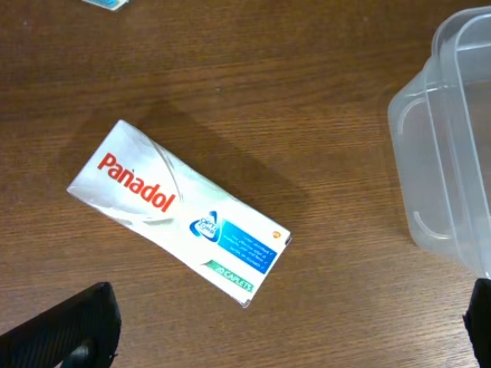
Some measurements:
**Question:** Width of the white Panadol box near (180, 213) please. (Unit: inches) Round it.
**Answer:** 2in

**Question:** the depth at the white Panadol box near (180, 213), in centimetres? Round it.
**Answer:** 20cm

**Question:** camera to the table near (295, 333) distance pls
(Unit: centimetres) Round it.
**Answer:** 23cm

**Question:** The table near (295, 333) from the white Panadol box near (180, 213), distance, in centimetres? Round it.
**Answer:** 11cm

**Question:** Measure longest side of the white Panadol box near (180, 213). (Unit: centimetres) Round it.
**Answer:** 12cm

